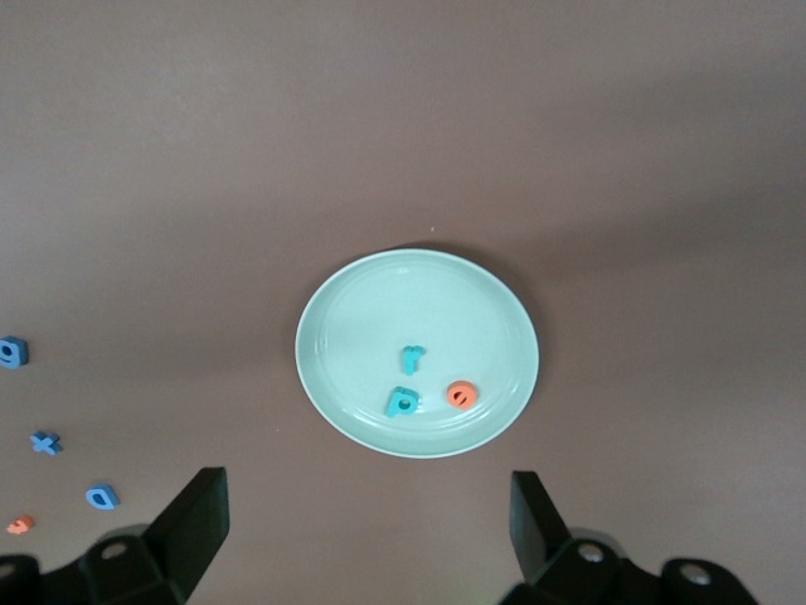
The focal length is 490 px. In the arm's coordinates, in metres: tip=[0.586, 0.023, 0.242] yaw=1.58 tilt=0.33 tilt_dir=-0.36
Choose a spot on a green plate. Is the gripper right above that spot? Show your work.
Green plate: pixel (365, 314)
Where the gripper would land: (424, 260)
Offset right in the image ≈ -0.048 m
Offset up in the image ≈ -0.051 m
Image right, in the arm's axes = (cos(yaw), sin(yaw)) = (cos(1.58), sin(1.58)) = (-0.009, 1.000)
Image up, in the arm's axes = (-sin(yaw), cos(yaw)) = (-1.000, -0.009)
Move = offset right · image right + offset up · image up = -0.048 · (-0.009, 1.000) + (-0.051) · (-1.000, -0.009) = (0.051, -0.048) m
Goal = tip + move = (0.586, 0.023) + (0.051, -0.048) = (0.637, -0.025) m
Distance to move = √(0.051² + (-0.048)²) = 0.070 m
Lined up (within 0.02 m)? 0.070 ≥ 0.02, so no
